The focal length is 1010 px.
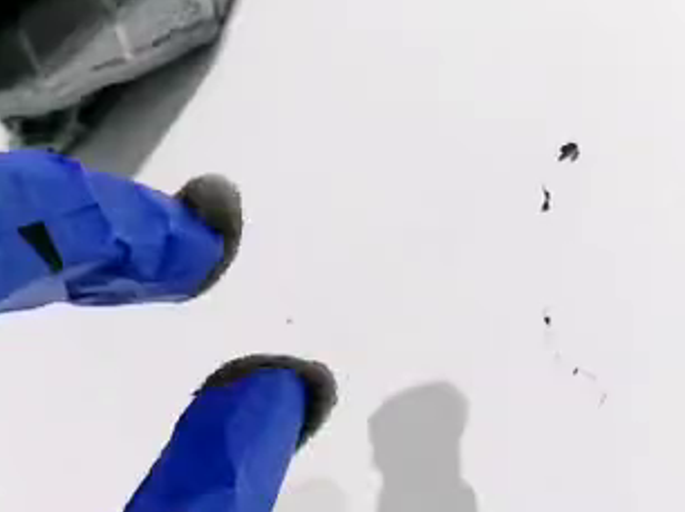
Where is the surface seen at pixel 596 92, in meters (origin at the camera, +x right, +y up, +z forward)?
(0.041, 0.026, 0.163)

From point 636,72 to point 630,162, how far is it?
1.5cm

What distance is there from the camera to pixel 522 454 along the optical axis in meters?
0.148

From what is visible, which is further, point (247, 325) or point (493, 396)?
point (247, 325)

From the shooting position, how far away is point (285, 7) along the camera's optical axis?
24.2 cm

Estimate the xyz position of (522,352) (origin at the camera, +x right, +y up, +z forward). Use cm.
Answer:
(2.8, -1.5, 15.5)

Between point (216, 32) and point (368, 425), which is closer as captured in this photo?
point (368, 425)

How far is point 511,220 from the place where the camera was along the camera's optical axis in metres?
0.167

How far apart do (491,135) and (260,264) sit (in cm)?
6.0

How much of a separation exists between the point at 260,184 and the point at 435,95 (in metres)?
0.049

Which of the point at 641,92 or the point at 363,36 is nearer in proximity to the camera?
the point at 641,92

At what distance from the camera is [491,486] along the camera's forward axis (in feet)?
0.491

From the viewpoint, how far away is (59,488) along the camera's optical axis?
23.6 cm

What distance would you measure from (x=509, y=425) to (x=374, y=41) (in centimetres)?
9.3

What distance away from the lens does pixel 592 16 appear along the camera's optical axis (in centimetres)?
16.8

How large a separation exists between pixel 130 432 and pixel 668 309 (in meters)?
0.128

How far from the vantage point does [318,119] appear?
0.701ft

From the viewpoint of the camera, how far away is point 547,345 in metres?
0.153

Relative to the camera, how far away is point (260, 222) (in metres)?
0.215

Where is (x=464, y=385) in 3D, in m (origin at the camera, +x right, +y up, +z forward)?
(0.020, -0.021, 0.161)
